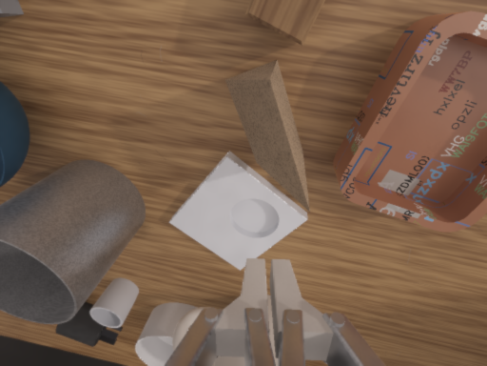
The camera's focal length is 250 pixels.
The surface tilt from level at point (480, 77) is 0°.
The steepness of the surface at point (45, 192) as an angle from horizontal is 90°.
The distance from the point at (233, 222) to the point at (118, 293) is 142 millimetres.
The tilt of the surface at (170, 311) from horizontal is 89°.
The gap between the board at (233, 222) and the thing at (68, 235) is 22 millimetres.
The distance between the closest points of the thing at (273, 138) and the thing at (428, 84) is 20 millimetres.
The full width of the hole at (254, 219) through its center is 35 millimetres.
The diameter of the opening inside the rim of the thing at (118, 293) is 27 millimetres.
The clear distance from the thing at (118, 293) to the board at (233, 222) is 104 millimetres.
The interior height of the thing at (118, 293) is 30 millimetres.
